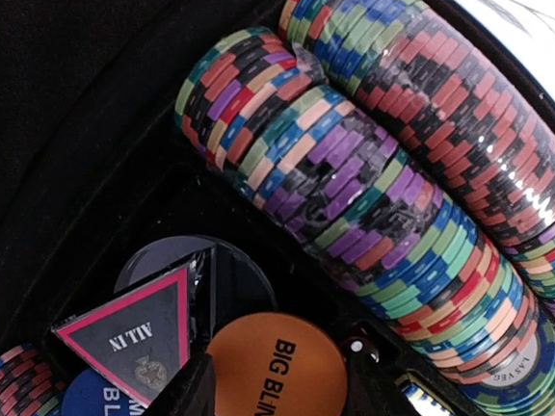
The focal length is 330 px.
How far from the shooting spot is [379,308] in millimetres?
81

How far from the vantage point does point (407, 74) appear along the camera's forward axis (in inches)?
2.97

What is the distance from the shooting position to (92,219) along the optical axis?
0.286 ft

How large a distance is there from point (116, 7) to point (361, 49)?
0.071 m

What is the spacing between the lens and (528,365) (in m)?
0.078

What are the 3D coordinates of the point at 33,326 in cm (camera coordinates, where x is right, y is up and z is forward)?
(-9.1, -4.5, 9.4)

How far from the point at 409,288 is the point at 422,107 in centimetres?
4.6

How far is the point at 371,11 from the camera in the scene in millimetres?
73

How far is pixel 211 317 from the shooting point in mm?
102

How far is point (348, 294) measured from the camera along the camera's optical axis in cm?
9.2

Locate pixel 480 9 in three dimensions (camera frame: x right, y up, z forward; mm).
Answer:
(96, 94, 115)

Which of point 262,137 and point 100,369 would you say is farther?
point 100,369

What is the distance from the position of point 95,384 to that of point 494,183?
0.146 meters

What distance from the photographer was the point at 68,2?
0.211 feet

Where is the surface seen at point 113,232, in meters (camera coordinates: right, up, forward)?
(-0.054, -0.008, 0.098)

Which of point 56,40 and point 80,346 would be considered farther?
point 80,346

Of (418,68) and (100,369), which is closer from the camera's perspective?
(418,68)

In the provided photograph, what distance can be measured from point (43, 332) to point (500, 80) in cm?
17.4

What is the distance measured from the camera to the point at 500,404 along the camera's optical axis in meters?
0.077

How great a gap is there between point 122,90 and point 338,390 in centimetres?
10.9

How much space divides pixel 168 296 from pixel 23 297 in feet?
0.168
